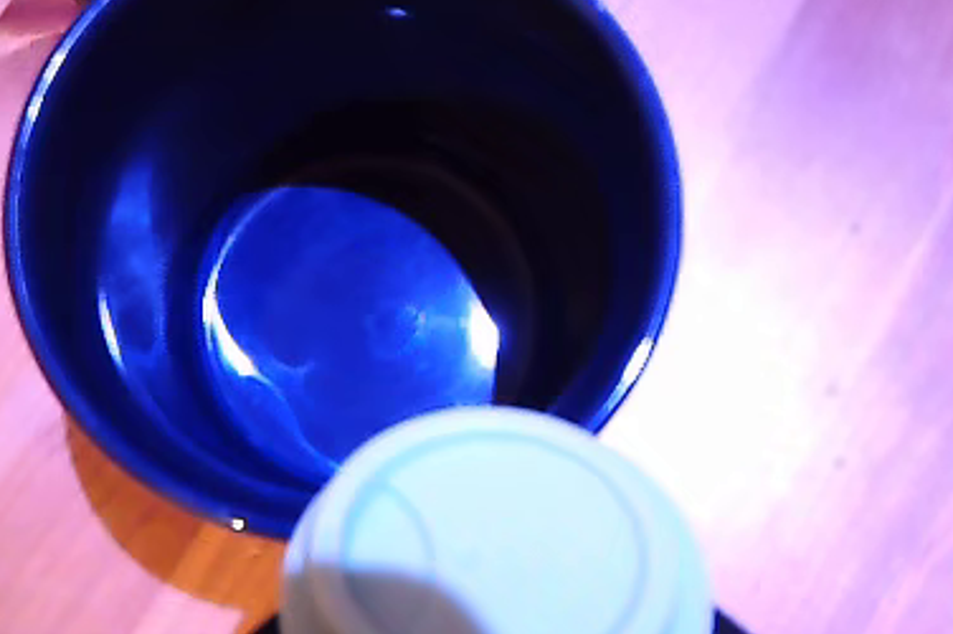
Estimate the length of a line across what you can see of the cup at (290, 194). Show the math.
True size ~ 8.0 cm
Endpoints: (7, 179), (681, 216)
Size in pixels = sqrt((681 - 7)**2 + (216 - 179)**2) = 675 px
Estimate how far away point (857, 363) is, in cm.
23.4
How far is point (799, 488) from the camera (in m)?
0.23
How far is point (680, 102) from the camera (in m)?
0.24
